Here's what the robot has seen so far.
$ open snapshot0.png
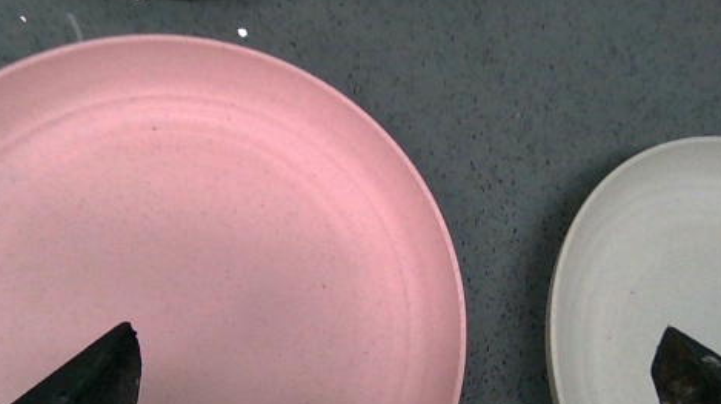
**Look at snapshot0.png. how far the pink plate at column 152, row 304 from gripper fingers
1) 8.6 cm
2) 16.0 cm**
2

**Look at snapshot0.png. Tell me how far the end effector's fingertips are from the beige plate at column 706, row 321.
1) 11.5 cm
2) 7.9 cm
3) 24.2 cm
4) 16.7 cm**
3

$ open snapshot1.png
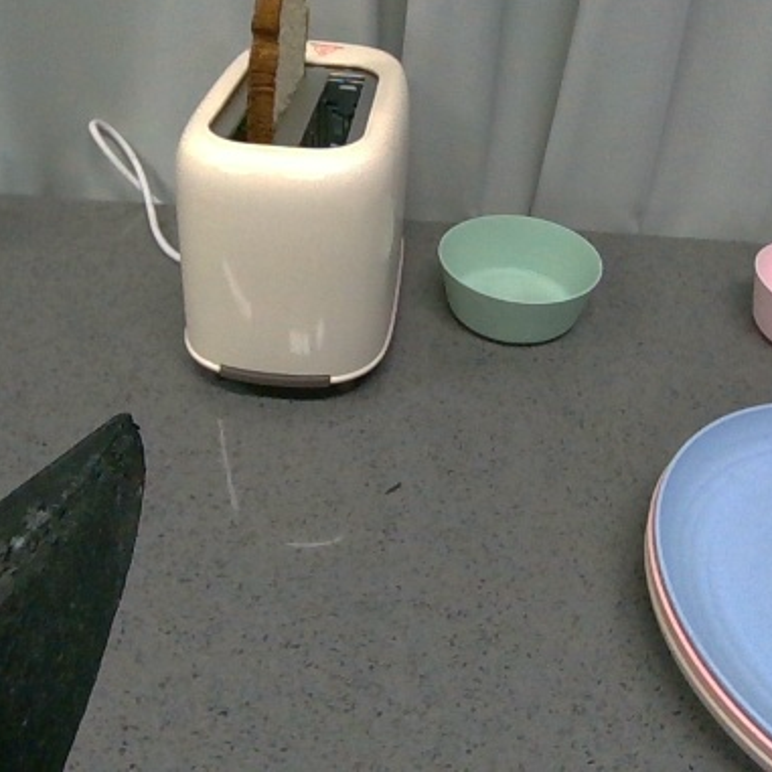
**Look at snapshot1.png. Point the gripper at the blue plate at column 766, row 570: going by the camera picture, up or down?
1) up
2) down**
2

